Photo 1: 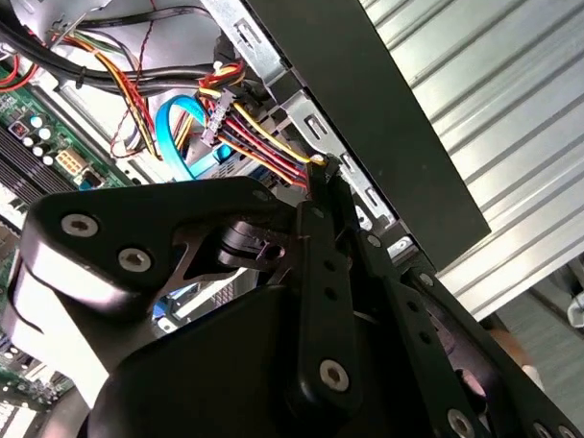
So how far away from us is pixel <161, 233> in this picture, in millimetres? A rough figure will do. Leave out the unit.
81
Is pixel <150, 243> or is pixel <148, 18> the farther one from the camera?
pixel <148, 18>
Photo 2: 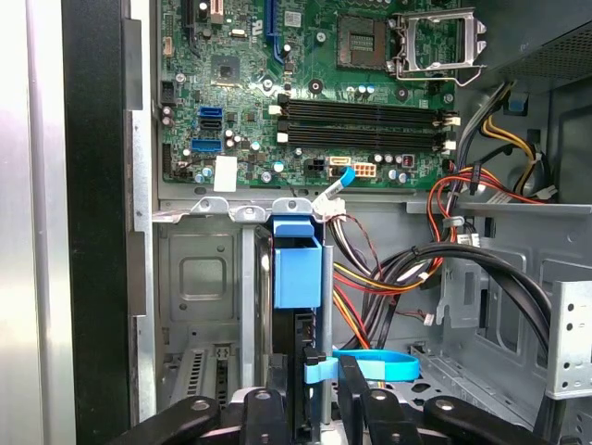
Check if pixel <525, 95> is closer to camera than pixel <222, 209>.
No.
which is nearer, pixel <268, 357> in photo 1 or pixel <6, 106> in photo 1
pixel <268, 357> in photo 1
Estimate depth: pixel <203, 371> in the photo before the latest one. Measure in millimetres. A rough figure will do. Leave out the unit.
63
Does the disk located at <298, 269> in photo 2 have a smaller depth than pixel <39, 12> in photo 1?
Yes.
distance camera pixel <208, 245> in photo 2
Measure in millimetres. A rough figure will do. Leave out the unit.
303
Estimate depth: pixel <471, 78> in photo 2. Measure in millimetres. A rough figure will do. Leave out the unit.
299
